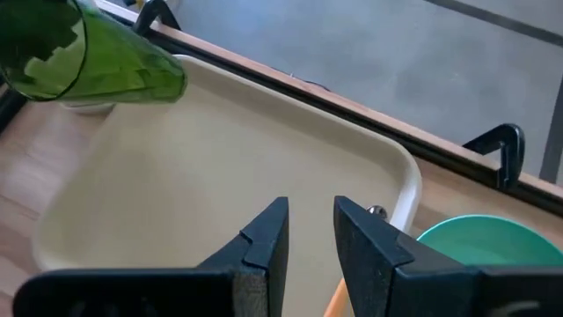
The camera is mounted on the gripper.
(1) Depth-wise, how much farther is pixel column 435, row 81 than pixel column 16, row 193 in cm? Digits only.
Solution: 93
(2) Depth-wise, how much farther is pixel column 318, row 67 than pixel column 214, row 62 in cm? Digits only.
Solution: 91
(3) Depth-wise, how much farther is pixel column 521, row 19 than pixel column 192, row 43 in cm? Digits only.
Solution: 97
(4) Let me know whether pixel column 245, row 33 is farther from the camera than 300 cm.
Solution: nope
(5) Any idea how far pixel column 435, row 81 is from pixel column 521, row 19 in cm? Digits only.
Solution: 61
